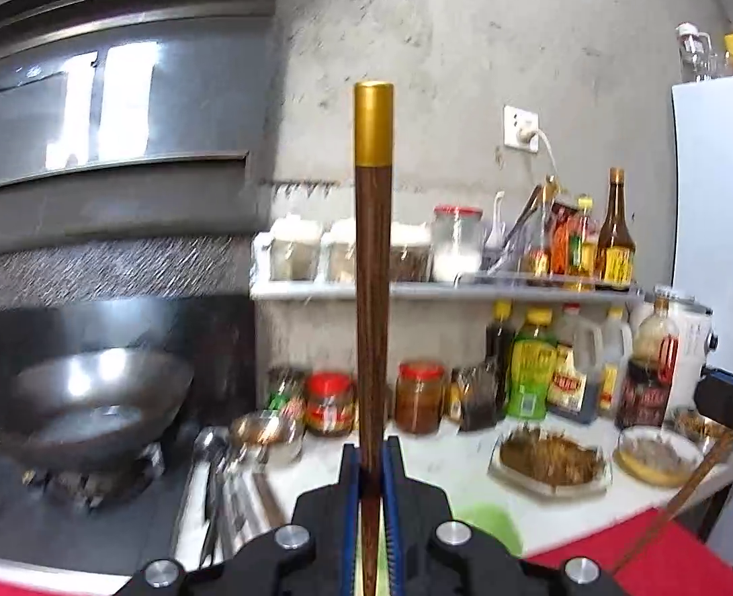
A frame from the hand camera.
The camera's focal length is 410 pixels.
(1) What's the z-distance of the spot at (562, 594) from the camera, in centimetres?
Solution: 5.5 centimetres
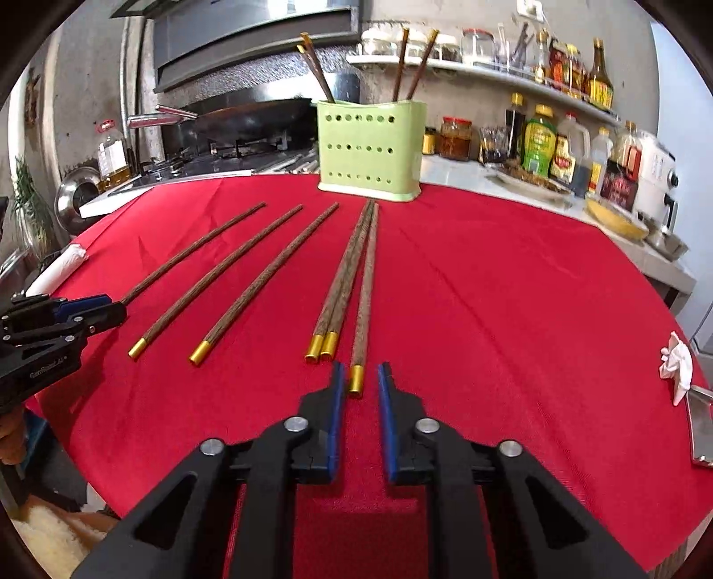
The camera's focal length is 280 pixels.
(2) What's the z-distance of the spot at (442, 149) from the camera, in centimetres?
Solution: 67.4 centimetres
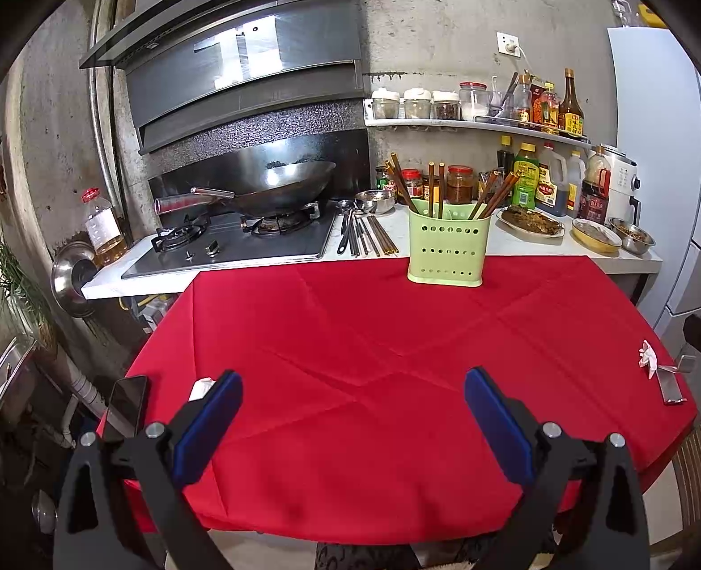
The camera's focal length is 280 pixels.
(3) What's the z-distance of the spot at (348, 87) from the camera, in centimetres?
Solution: 70.2 centimetres
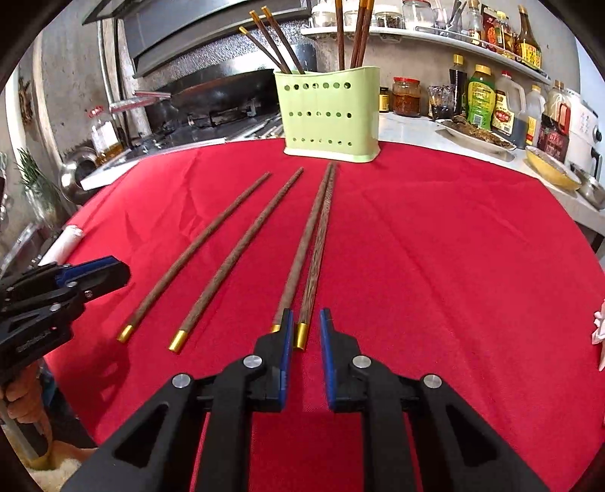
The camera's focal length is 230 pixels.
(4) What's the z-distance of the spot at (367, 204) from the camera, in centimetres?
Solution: 21.7 centimetres
